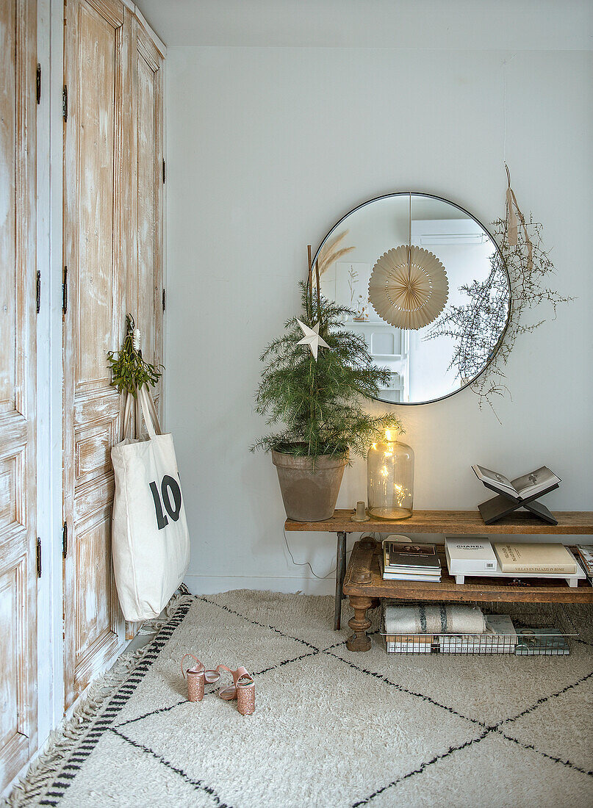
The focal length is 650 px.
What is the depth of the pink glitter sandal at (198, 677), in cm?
201.8
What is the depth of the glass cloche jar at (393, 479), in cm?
261.5
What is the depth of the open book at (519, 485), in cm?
251.4
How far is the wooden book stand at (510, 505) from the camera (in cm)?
249.2
